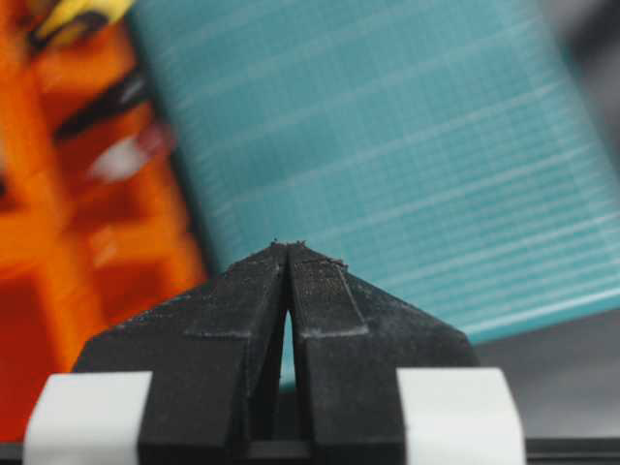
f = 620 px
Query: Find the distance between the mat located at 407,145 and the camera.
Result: It's about 18 in away.
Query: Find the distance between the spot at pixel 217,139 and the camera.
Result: It's about 20 in away.
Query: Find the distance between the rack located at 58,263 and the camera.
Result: It's about 11 in away.
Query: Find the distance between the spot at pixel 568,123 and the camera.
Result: It's about 17 in away.
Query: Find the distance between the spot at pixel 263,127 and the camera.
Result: It's about 20 in away.
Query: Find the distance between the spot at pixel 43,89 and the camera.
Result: It's about 14 in away.
